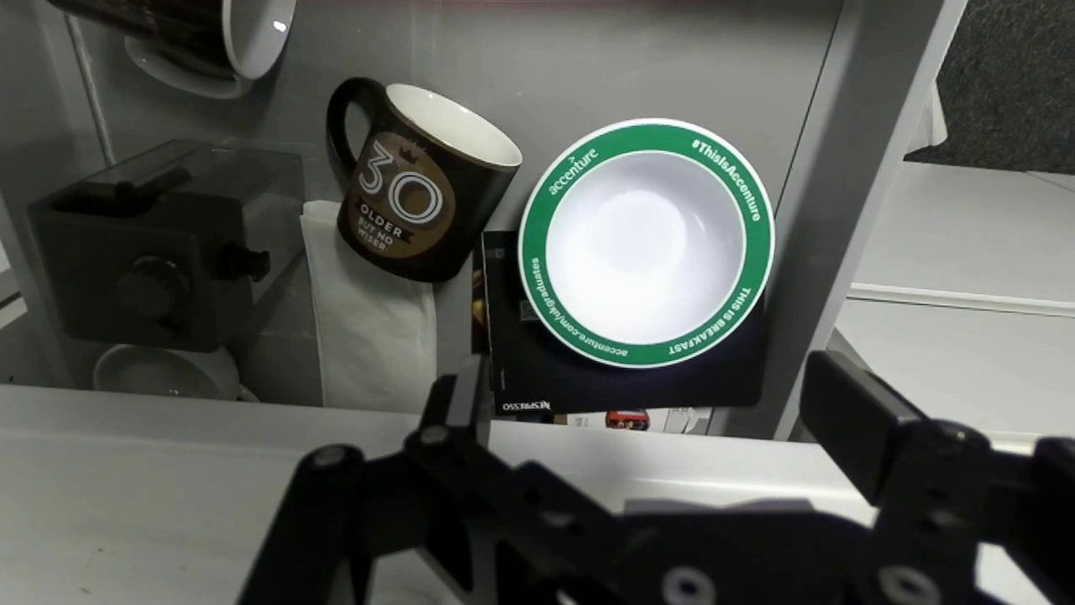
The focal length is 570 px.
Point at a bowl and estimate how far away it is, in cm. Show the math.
Position in the image: (647, 217)
Edge pixels: (519, 243), (773, 243)
Size in pixels = 773 − 519 = 254 px
Real size ≈ 16.5 cm
Distance from the camera = focal length × real size ÷ size in pixels = 570 × 16.5 ÷ 254 = 37.0 cm
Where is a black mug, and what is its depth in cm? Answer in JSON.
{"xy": [434, 169], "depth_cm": 31.6}
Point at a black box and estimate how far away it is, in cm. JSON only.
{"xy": [550, 381], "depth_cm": 45.4}
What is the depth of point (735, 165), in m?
0.359
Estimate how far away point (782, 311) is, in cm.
42.5
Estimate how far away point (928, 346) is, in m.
0.431
